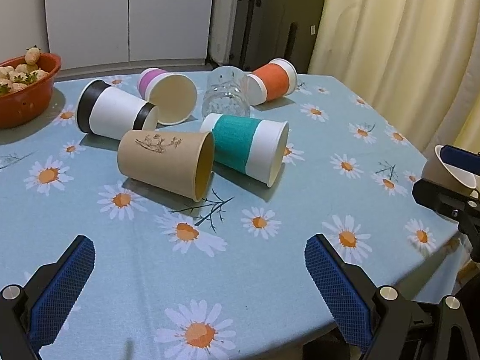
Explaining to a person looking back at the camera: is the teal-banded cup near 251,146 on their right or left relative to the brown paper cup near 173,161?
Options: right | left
left

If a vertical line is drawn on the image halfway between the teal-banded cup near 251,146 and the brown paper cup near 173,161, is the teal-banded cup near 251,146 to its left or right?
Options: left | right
right

